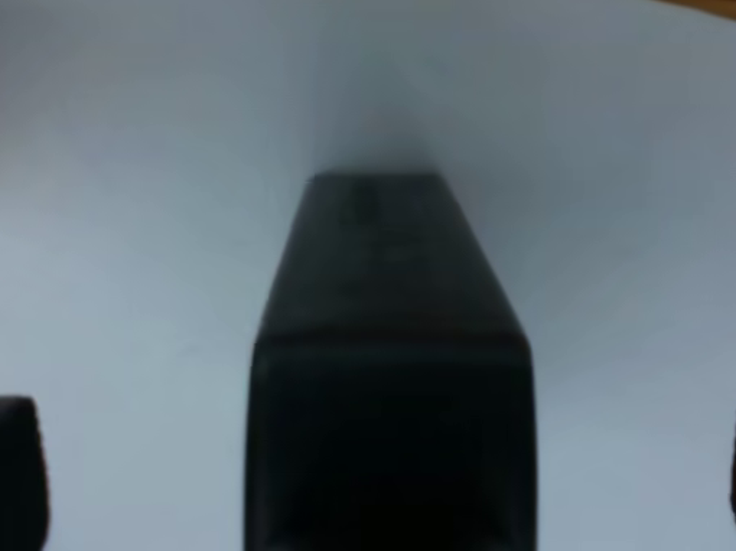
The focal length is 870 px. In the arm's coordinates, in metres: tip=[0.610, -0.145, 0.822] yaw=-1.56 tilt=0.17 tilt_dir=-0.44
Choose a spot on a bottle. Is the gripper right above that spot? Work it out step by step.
Bottle: at (383, 335)
Spot straight below the gripper: (395, 435)
Offset right in the picture ≈ -0.003 m
Offset up in the picture ≈ 0.020 m
Picture right, in the arm's axes = (cos(yaw), sin(yaw)) = (cos(-1.56), sin(-1.56)) = (0.011, -1.000)
Picture up, in the arm's axes = (-sin(yaw), cos(yaw)) = (1.000, 0.011)
Move = offset right × picture right + offset up × picture up = -0.003 × (0.011, -1.000) + 0.020 × (1.000, 0.011) = (0.020, 0.003) m
Goal = tip + move = (0.610, -0.145) + (0.020, 0.003) = (0.630, -0.142) m
Length of the move = √(0.020² + 0.003²) = 0.02022 m
Lined up (within 0.02 m)? 0.02022 ≥ 0.02, so no
